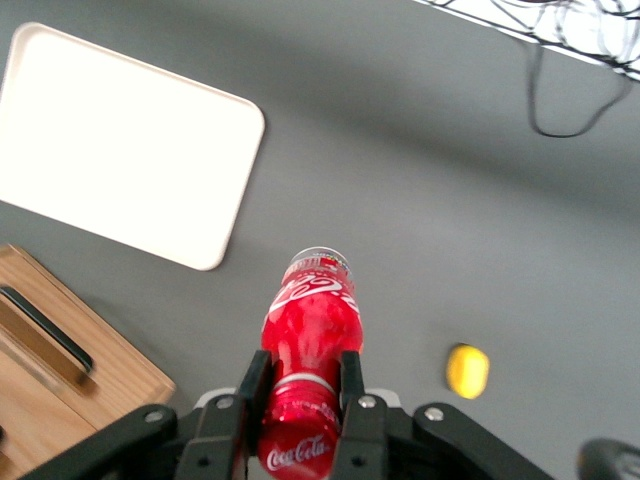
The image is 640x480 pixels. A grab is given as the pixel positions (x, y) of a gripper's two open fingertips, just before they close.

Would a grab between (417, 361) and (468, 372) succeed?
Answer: No

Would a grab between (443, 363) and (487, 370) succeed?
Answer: Yes

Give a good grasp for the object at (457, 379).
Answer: [[441, 370], [488, 362]]

